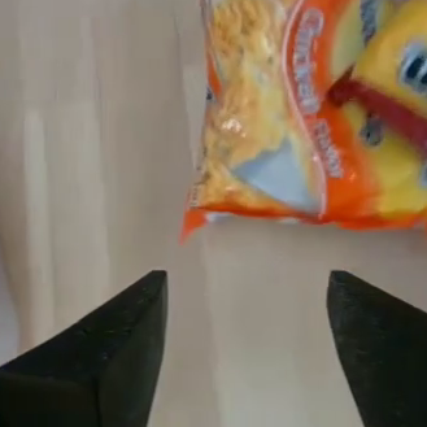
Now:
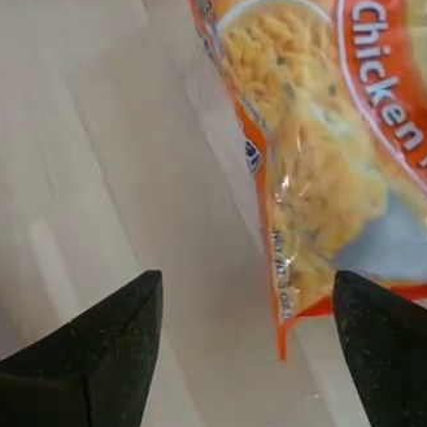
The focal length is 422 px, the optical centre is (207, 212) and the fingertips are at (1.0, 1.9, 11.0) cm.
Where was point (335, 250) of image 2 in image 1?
[236, 163]
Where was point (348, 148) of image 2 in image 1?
[267, 101]
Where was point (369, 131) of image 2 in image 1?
[285, 95]
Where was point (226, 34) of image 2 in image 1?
[215, 4]
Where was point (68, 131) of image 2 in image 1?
[80, 52]
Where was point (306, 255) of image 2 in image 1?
[218, 164]
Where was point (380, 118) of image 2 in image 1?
[296, 89]
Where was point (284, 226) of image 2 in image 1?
[211, 145]
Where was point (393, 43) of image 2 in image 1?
[321, 42]
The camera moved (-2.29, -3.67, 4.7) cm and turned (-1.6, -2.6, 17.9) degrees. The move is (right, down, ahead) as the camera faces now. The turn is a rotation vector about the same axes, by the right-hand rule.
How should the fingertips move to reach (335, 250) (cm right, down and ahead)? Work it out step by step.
Same point in image 1: (236, 163)
Lens distortion: small
Corrected for the turn = (236, 163) rotated by (1.6, 2.6, -17.9) degrees = (237, 141)
Parallax in y = 141 - 250 = -109 px
Pixels from centre = 141 - 212 = -71 px
Depth = (focal length * move down - pixels from centre * move ahead) / parallax = (422 * (-3.67) - (-71) * 4.7) / (-109) = (-1548.74 - (-333.7)) / (-109) = -1215.04 / (-109) = 11.1 cm
Right of the camera = (x - centre x) * depth / focal length = (335 - 207) * 11.1 / 422 = 3.4 cm
Down from the camera = (y - centre y) * depth / focal length = (250 - 212) * 11.1 / 422 = 1.0 cm
From the fingertips = (right, down, depth) - fingertips = (3.4, 1.0, 11.1) - (1.0, 1.9, 11.0) = (2.4, -0.9, 0.1) cm
Between the fingers? maybe
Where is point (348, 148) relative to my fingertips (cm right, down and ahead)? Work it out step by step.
Same point in image 1: (267, 101)
Lens distortion: small
Corrected for the turn = (267, 101) rotated by (1.6, 2.6, -17.9) degrees = (247, 72)
Parallax in x = 247 - 348 = -101 px
Pixels from centre = 247 - 207 = 40 px
Depth = (focal length * move right - pixels from centre * move ahead) / parallax = (422 * (-2.29) - 40 * 4.7) / (-101) = (-966.38 - 188) / (-101) = -1154.38 / (-101) = 11.4 cm
Right of the camera = (x - centre x) * depth / focal length = (348 - 207) * 11.4 / 422 = 3.8 cm
Down from the camera = (y - centre y) * depth / focal length = (148 - 212) * 11.4 / 422 = -1.7 cm
From the fingertips = (right, down, depth) - fingertips = (3.8, -1.7, 11.4) - (1.0, 1.9, 11.0) = (2.8, -3.6, 0.4) cm
Between the fingers? no
